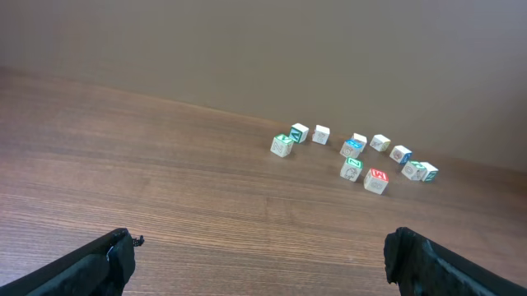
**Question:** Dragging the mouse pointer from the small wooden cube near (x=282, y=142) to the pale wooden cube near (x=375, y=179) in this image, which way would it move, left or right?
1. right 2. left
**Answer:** 1. right

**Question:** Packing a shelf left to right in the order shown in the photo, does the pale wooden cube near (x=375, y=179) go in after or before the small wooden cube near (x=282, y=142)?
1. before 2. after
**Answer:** 2. after

